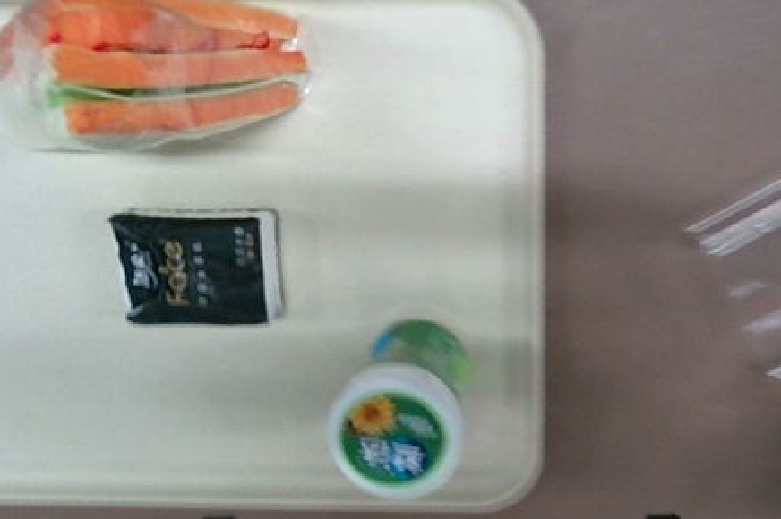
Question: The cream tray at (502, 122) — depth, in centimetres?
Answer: Roughly 33.0 centimetres

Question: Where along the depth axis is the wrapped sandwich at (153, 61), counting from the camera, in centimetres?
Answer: Roughly 25.0 centimetres

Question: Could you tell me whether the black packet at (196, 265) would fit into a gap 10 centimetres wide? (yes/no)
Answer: Yes

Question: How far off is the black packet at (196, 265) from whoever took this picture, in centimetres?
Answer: Roughly 32.3 centimetres

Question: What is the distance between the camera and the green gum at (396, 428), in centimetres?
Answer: Roughly 28.1 centimetres

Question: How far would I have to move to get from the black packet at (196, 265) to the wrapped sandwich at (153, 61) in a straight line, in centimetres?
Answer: Roughly 10.4 centimetres

